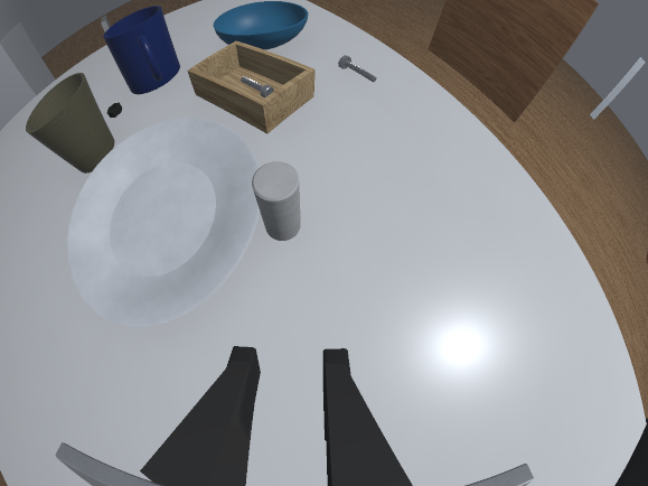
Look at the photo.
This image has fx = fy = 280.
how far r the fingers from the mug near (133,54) My estimate: 375 millimeters.
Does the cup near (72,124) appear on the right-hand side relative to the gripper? No
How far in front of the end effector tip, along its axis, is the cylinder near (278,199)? 85 millimeters in the pointing direction.
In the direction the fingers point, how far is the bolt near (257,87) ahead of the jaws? Still 246 millimeters.
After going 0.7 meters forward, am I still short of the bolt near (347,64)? No
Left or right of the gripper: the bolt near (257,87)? Easy: left.
